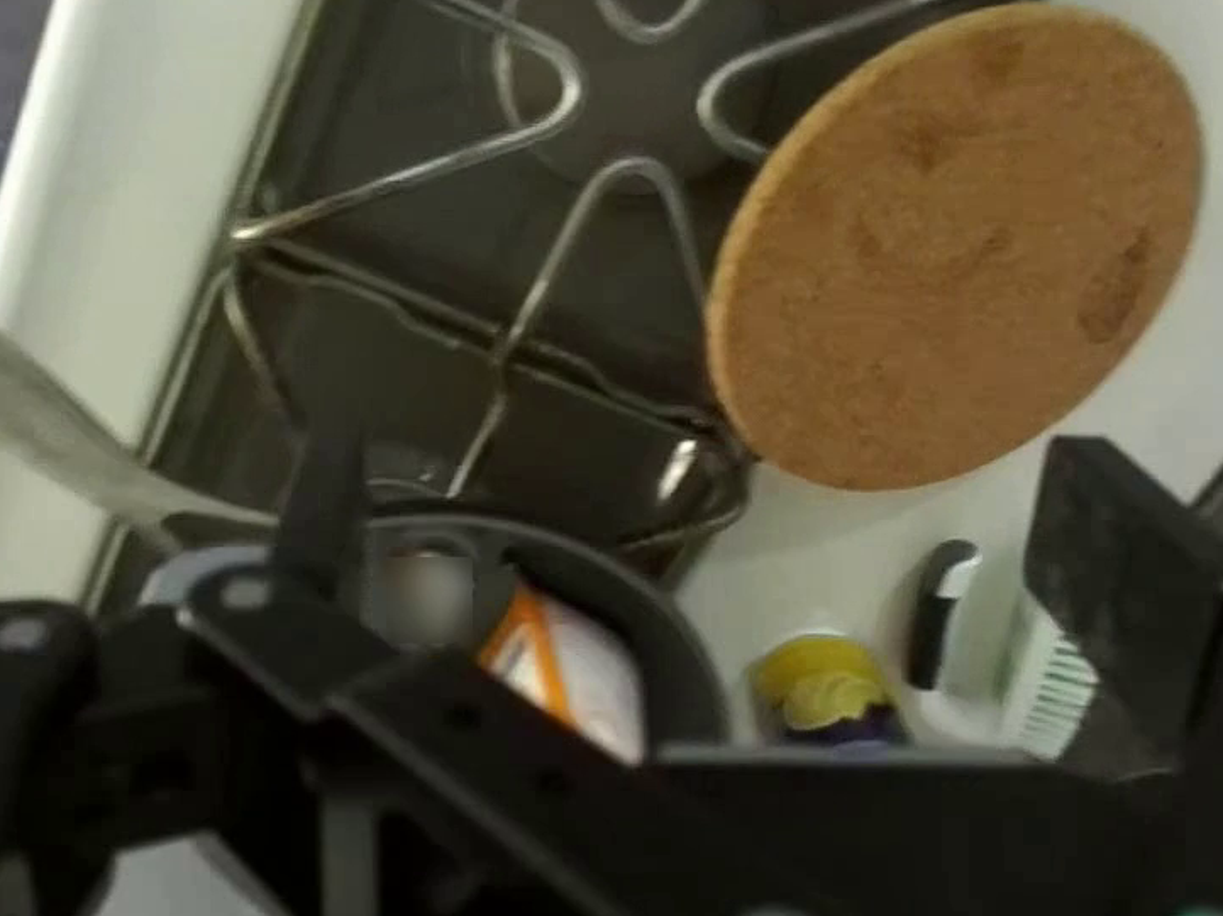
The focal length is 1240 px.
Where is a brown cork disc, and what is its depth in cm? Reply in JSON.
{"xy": [962, 227], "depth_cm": 40.4}
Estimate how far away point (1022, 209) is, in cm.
40.6
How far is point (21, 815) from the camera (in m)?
0.09
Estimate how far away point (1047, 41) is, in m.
0.37
